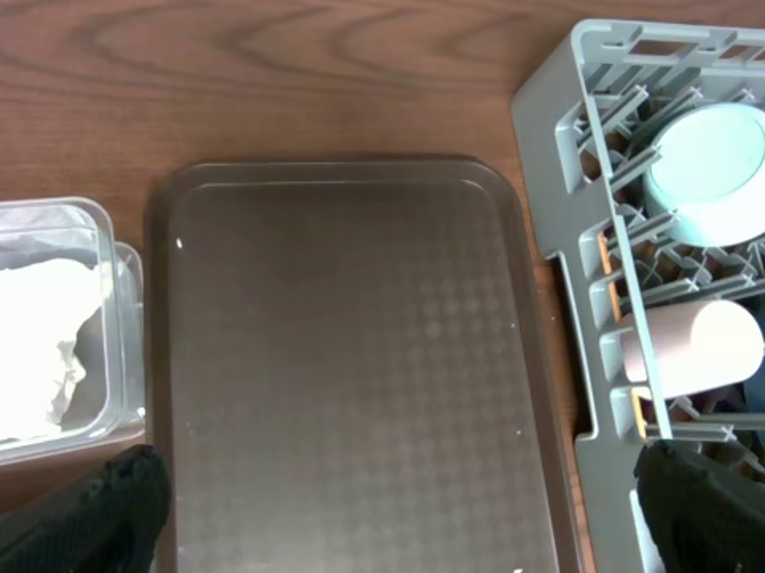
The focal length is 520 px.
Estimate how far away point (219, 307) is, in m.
0.384
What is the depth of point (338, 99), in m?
0.449
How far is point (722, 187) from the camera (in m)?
0.387
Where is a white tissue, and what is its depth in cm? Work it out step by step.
Location: (39, 300)
Opposite edges: (18, 438), (32, 267)
Span in pixels = √((32 - 18)² + (438 - 267)²) = 172 px
True span ≈ 10.6 cm
Depth = focal length · true span / span in pixels = 520 · 10.6 / 172 = 32.0 cm
